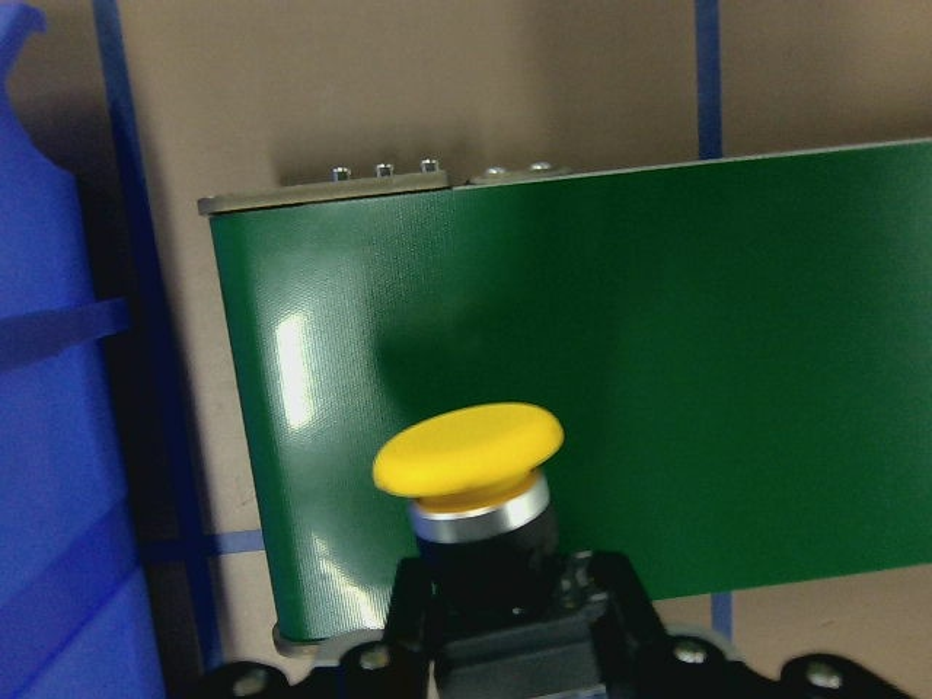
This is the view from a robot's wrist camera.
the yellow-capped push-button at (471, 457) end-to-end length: 43mm
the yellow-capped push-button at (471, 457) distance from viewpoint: 141mm
